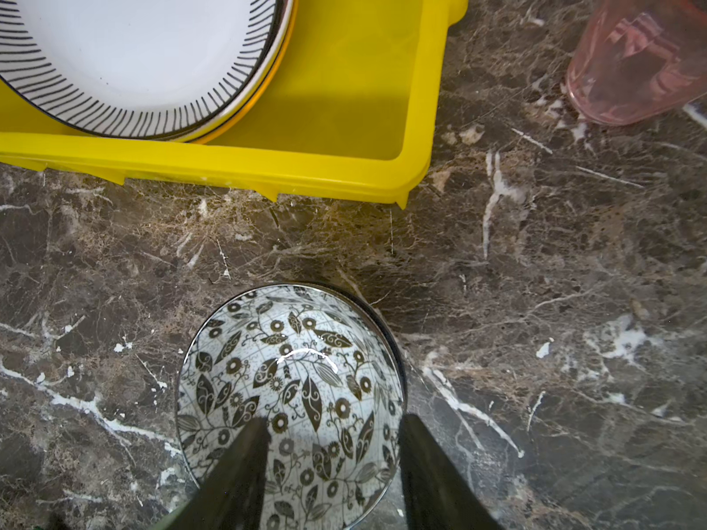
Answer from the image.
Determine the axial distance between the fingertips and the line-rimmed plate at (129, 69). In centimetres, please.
Still 21.2 centimetres.
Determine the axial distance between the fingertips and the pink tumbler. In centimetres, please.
Still 9.4 centimetres.
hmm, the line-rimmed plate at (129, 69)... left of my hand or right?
Confirmed: left.
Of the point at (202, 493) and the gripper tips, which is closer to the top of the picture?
The gripper tips are nearer the top of the picture than the point at (202, 493).
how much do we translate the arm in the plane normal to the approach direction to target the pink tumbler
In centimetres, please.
Move 14.5 centimetres right and 10.6 centimetres up to align with the pink tumbler.
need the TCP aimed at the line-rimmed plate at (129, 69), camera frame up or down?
Up, toward the line-rimmed plate at (129, 69).
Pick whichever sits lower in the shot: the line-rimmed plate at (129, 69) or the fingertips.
In the shot, the fingertips appear lower than the line-rimmed plate at (129, 69).
